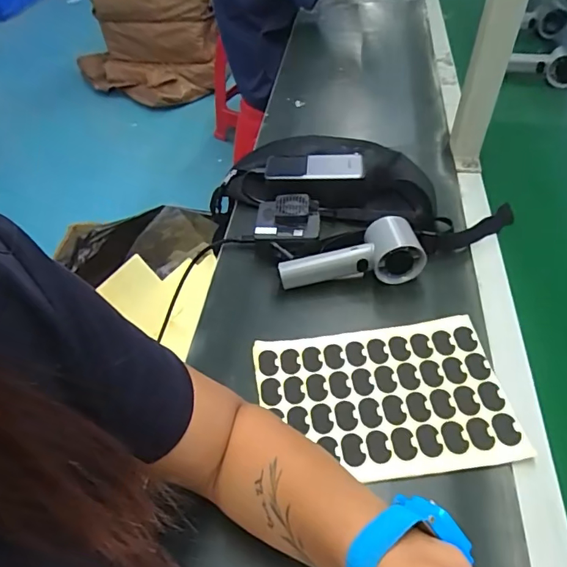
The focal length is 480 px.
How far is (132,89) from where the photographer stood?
7.860 ft

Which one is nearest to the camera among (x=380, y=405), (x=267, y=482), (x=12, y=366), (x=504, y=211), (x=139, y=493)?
(x=12, y=366)

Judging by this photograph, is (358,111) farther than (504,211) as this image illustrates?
Yes

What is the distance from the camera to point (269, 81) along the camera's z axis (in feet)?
4.06

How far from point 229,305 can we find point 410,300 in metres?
0.20

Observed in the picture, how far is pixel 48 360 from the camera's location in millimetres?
211

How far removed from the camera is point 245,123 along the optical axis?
59.97 inches

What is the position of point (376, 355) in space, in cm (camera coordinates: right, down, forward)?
(9.3, 7.2, 47.8)

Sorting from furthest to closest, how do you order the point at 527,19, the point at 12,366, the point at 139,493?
the point at 527,19 → the point at 139,493 → the point at 12,366

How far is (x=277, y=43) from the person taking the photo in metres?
1.19

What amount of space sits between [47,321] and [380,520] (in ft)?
0.60

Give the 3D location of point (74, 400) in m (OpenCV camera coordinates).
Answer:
(-0.096, 0.054, 0.219)

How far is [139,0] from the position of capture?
6.985 feet

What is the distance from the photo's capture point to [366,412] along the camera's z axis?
43.7cm

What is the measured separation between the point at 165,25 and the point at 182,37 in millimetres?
89

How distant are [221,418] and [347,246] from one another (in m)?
0.28

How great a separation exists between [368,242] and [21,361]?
0.40m

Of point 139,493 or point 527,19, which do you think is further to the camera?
point 527,19

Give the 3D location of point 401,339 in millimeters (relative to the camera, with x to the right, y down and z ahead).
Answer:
(120, 57, 489)

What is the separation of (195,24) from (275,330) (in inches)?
87.64

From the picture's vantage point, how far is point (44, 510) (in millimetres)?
203

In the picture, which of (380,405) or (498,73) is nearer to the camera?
(380,405)

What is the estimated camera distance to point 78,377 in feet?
0.73
